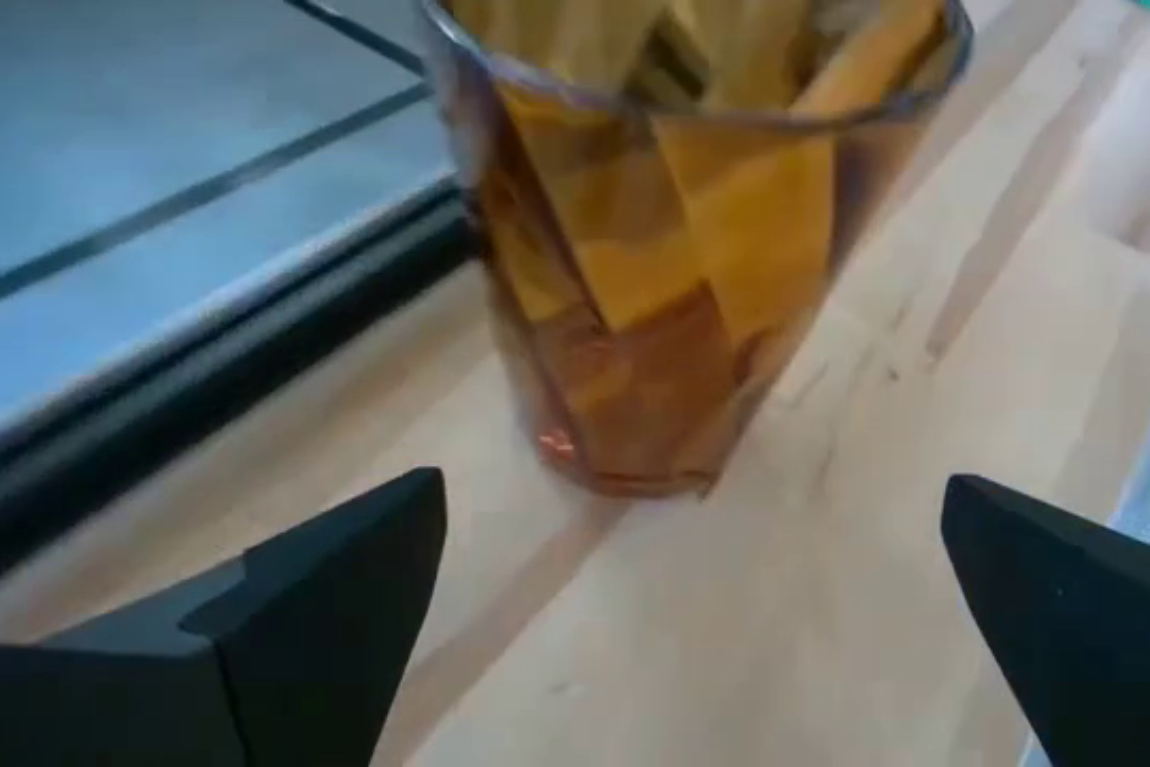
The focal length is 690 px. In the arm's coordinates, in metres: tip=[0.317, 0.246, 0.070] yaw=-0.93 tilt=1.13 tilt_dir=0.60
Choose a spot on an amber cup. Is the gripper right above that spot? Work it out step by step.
Amber cup: at (686, 131)
Going straight down, the gripper lands at: (664, 684)
Offset right in the image ≈ -0.008 m, ignoring height (the point only appears right of the landing spot because of the viewpoint)
Offset up in the image ≈ 0.024 m
Image right, in the arm's axes = (cos(yaw), sin(yaw)) = (cos(-0.93), sin(-0.93)) = (0.598, -0.802)
Image up, in the arm's axes = (-sin(yaw), cos(yaw)) = (0.802, 0.598)
Move = offset right × image right + offset up × image up = -0.008 × (0.598, -0.802) + 0.024 × (0.802, 0.598) = (0.014, 0.021) m
Goal = tip + move = (0.317, 0.246) + (0.014, 0.021) = (0.331, 0.267) m
Length of the move = √(0.014² + 0.021²) = 0.025 m
Lined up (within 0.02 m)? 0.025 ≥ 0.02, so no
